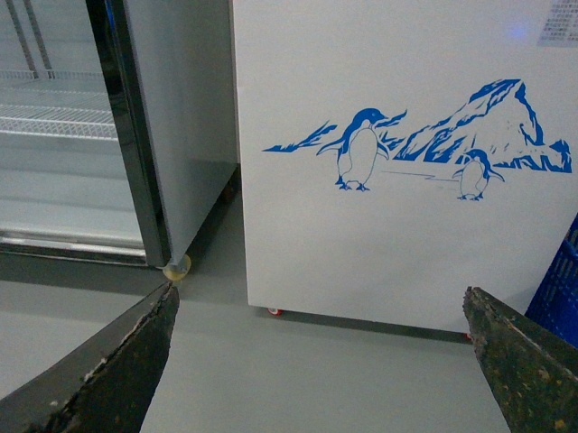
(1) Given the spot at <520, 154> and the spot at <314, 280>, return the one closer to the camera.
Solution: spot at <520, 154>
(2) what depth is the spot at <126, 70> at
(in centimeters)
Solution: 52.6
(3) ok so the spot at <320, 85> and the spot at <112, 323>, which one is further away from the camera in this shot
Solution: spot at <320, 85>
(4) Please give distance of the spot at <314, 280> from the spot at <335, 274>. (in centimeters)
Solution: 4.0
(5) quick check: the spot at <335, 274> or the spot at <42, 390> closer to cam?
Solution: spot at <42, 390>
